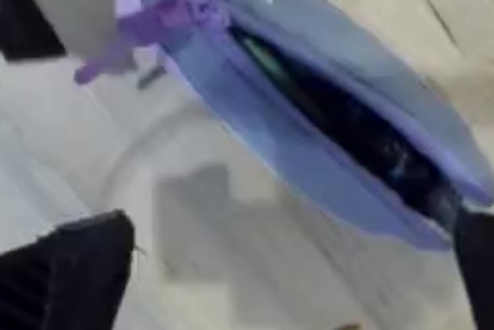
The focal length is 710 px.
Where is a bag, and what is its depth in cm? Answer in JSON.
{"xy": [325, 103], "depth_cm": 31.2}
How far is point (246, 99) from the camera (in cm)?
31.8
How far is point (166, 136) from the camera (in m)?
0.406
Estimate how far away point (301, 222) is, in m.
0.417
